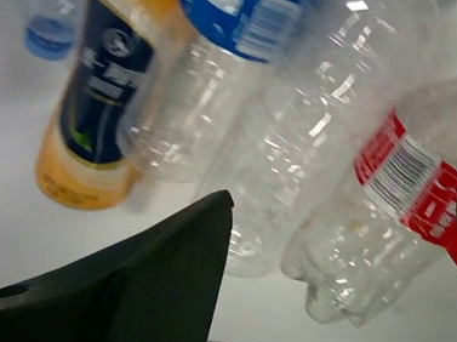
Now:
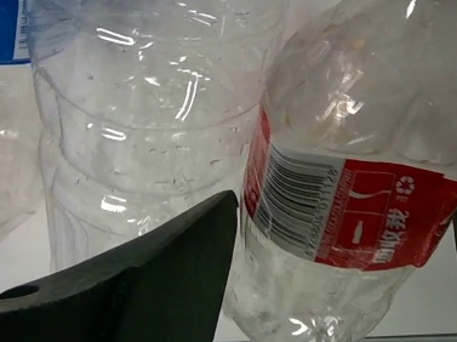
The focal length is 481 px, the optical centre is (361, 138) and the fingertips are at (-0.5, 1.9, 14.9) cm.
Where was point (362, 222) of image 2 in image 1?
[434, 204]
